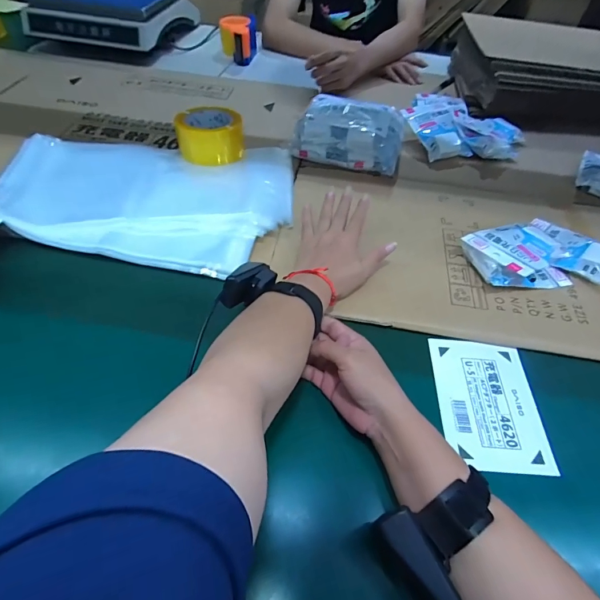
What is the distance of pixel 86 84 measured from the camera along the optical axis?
78.4 centimetres

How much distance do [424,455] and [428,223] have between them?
0.375m

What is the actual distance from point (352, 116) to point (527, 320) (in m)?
0.433

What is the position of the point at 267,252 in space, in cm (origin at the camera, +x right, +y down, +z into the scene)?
(-4.5, -6.5, 50.7)

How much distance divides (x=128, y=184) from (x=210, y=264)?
198 millimetres

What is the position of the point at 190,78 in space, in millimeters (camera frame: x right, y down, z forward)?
(-247, -499, 827)

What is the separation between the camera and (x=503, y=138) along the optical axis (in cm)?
70.3

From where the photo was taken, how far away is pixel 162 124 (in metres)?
0.705

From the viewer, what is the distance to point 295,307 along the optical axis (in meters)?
0.341

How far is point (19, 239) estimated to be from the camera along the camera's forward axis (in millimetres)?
481

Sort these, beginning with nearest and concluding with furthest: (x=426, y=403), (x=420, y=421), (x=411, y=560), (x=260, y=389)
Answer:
(x=260, y=389) → (x=411, y=560) → (x=420, y=421) → (x=426, y=403)

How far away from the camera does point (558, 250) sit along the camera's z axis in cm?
52.5

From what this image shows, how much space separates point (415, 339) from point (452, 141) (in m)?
0.426

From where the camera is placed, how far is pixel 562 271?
51.8 cm

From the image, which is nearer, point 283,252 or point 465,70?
point 283,252

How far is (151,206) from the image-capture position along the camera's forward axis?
52.6 centimetres

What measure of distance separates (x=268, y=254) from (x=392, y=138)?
0.306 m

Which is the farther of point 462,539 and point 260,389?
point 462,539

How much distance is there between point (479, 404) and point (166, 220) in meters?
0.458

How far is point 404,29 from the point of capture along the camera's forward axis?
2.941 feet

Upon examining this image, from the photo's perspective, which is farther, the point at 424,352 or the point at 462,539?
the point at 424,352

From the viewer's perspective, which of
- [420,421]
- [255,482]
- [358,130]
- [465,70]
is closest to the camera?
[255,482]

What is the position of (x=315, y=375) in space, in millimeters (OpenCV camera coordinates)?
(16, 82, 400)
